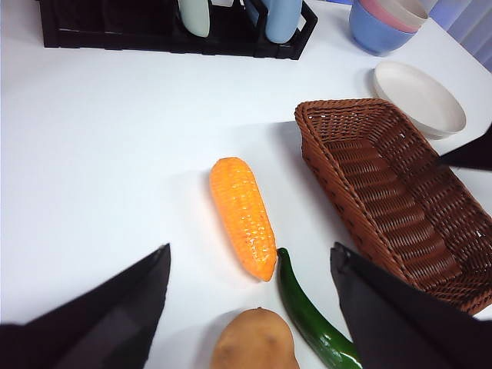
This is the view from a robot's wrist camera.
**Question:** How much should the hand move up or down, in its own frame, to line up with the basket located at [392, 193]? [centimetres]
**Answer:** 10.2 down

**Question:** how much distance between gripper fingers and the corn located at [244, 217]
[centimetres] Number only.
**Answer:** 20.5

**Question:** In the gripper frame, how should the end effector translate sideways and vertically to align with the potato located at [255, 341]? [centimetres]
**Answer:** 0.3 to the right and 12.3 down

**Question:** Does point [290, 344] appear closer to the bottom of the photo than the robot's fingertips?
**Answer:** yes

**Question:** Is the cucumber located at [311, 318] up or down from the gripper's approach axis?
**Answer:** down

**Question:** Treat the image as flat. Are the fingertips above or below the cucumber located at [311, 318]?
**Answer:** above

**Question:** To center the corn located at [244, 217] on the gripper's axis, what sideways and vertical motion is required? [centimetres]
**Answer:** 0.8 to the left and 7.6 down

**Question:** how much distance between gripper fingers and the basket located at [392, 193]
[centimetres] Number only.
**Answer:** 38.4

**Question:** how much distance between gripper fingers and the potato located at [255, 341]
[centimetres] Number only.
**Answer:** 14.8

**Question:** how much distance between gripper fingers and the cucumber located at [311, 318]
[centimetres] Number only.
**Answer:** 21.4

